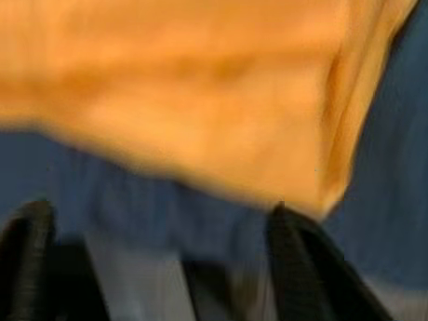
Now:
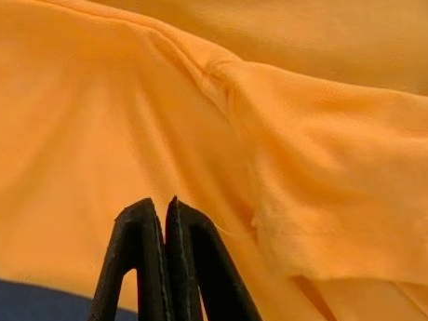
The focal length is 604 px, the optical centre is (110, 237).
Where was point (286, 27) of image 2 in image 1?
out of view
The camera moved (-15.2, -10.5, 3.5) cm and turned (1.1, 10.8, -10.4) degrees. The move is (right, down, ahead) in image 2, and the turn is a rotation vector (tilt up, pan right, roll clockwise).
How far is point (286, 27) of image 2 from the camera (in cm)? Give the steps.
In image 1: out of view, so can't triangulate
Depth by eye ≈ 16.4 cm
